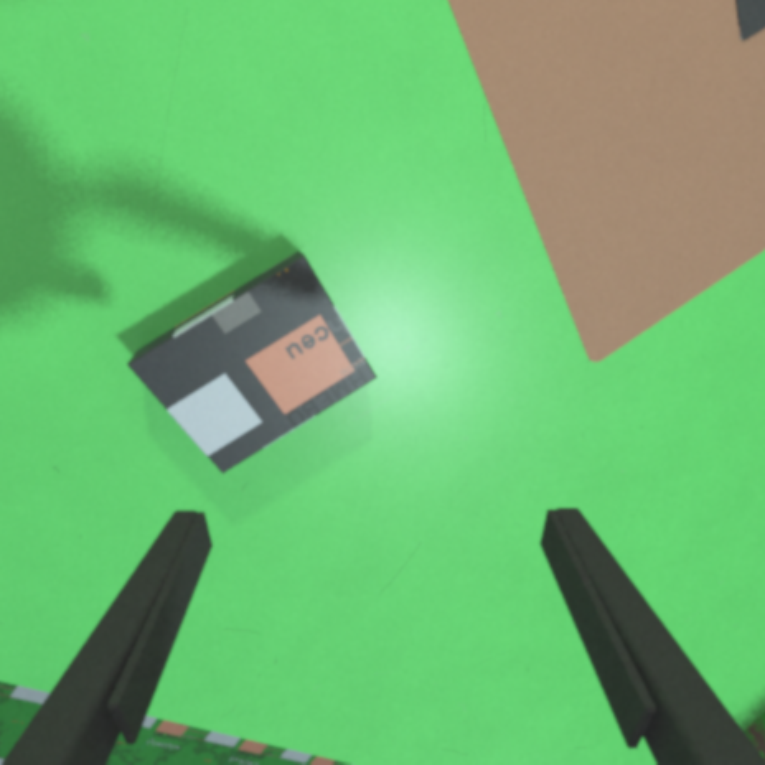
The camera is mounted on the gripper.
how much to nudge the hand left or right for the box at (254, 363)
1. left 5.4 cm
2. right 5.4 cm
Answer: 1.
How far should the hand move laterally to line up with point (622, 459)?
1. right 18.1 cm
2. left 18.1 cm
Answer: 1.
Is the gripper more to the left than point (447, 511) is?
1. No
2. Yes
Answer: 2.
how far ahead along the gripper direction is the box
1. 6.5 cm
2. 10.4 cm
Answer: 2.
